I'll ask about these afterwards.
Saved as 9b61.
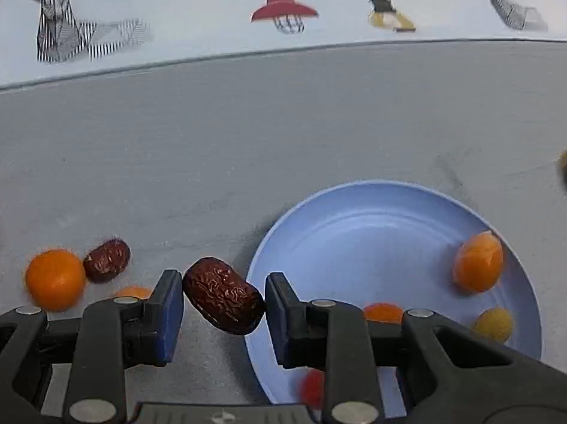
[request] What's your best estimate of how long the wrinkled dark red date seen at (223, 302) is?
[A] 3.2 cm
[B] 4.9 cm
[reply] [A]
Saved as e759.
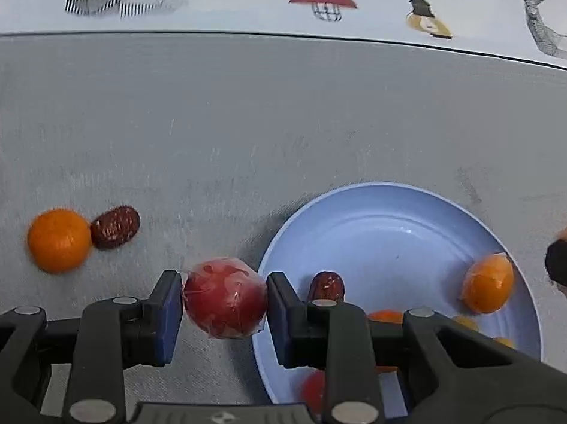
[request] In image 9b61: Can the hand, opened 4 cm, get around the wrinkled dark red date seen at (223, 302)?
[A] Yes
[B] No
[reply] [A]
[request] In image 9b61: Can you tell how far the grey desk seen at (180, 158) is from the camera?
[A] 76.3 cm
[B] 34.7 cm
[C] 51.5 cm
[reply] [B]
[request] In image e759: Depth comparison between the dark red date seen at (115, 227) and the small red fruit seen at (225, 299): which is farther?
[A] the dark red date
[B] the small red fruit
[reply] [A]
